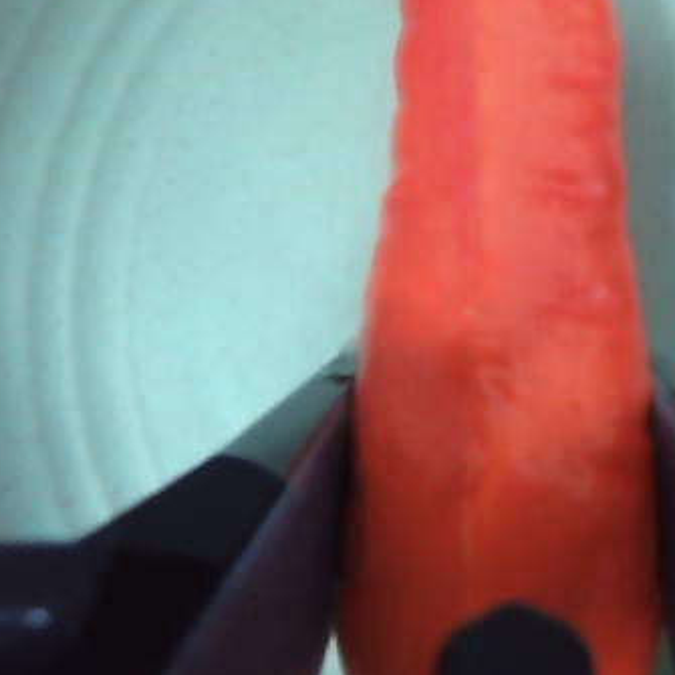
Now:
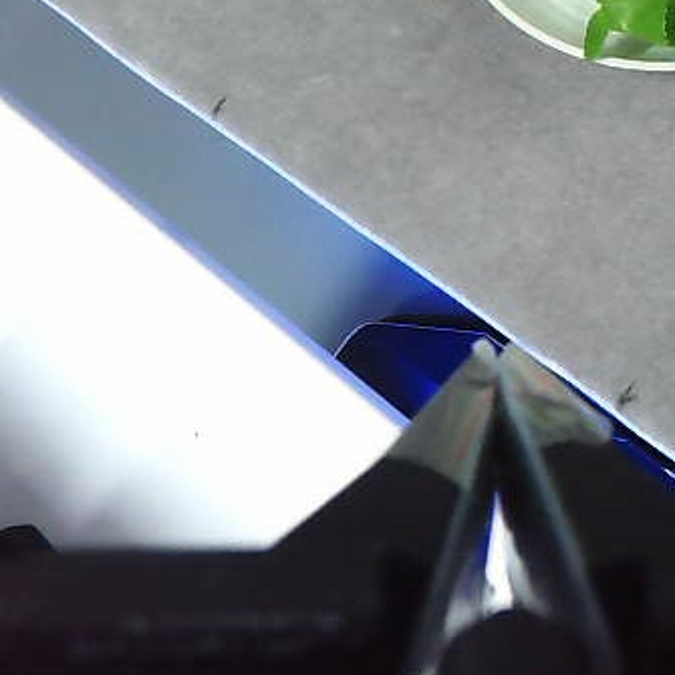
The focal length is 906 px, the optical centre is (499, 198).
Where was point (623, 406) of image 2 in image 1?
out of view
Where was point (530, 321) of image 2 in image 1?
out of view
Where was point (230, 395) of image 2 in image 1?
out of view
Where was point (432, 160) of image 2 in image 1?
out of view
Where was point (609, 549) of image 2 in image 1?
on the gripper
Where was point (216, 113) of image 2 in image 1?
out of view
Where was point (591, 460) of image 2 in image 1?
on the gripper
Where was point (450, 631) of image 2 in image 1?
on the gripper
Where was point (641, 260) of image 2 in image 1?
out of view
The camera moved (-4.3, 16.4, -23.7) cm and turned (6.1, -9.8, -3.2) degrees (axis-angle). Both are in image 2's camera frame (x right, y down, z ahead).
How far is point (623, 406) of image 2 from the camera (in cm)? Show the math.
In image 1: out of view, so can't triangulate
Depth by eye ≈ 32.7 cm
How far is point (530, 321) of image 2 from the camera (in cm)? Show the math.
In image 1: out of view, so can't triangulate
Depth by eye ≈ 34.4 cm
